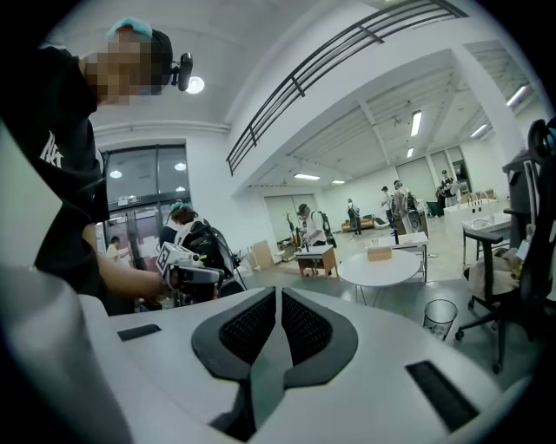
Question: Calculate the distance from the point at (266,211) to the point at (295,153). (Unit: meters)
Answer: 2.27 m

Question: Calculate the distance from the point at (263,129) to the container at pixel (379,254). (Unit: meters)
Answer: 2.93 m

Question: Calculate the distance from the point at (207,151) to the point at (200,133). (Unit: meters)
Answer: 0.70 m

